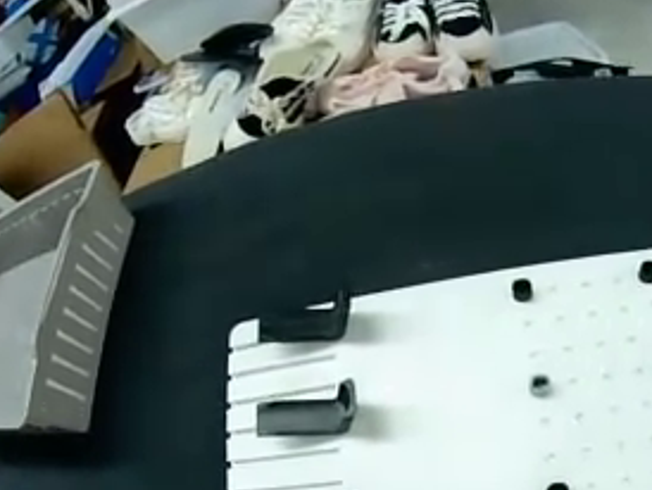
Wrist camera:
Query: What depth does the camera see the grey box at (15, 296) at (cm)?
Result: 54.6
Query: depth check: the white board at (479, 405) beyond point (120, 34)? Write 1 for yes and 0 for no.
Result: 0
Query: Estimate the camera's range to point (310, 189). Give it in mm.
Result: 412
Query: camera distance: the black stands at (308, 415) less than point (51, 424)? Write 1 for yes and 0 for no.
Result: 1
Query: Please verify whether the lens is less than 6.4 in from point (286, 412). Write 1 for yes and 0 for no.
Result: 0
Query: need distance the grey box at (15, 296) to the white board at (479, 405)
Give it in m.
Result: 0.559
